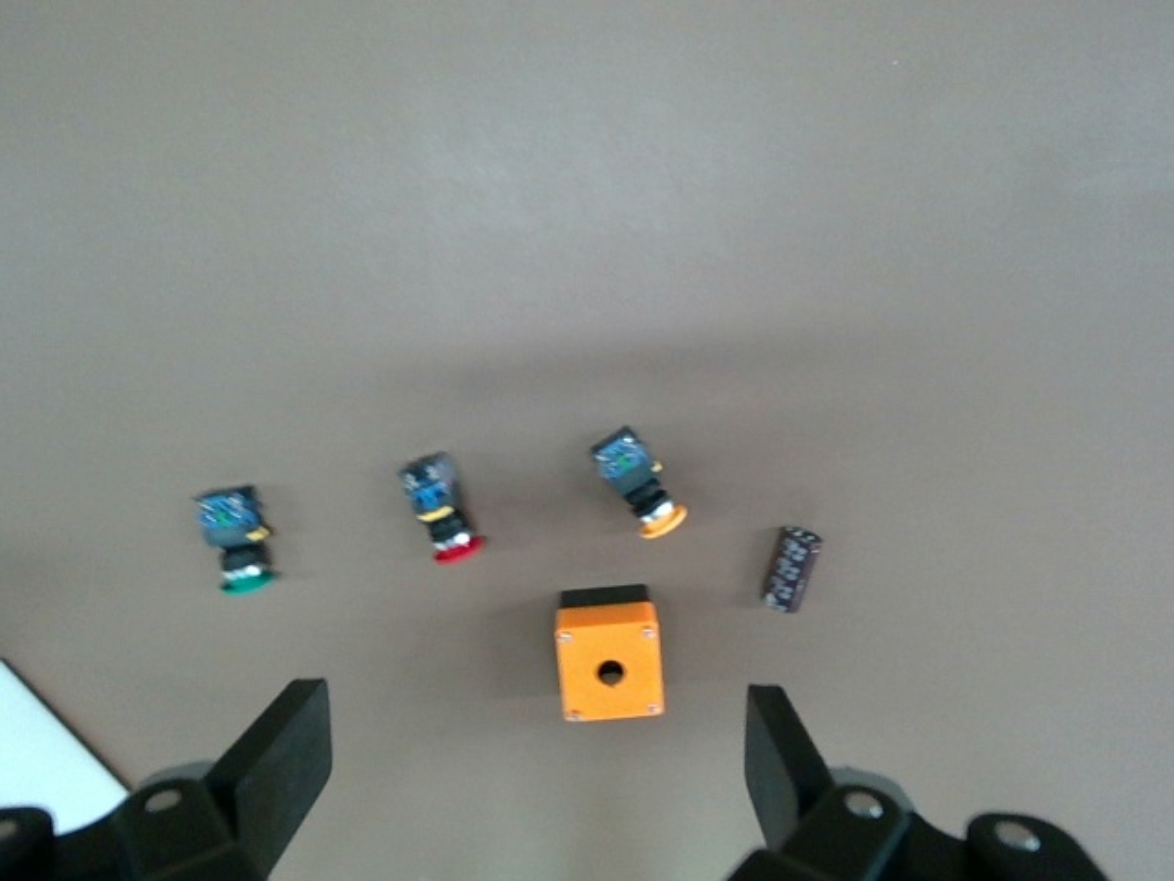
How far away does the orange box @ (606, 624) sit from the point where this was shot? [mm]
515 mm or so.
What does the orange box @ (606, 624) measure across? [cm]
About 7.4 cm, judging by the image.
